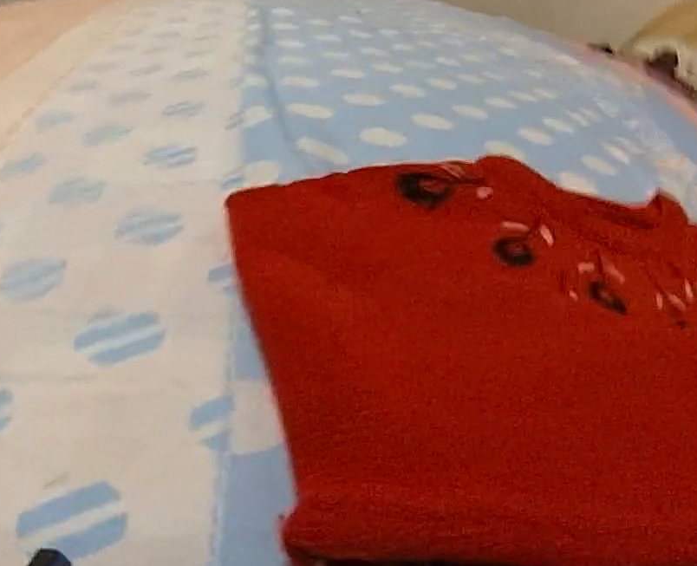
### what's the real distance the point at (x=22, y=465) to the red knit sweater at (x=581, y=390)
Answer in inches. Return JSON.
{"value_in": 6.9}

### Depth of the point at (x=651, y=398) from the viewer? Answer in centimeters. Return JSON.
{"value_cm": 17.1}

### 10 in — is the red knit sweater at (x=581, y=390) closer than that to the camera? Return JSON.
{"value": true}

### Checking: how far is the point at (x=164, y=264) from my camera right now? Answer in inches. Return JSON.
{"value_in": 8.0}

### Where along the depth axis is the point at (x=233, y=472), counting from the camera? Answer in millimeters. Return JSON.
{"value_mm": 134}

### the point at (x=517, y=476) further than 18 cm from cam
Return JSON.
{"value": false}

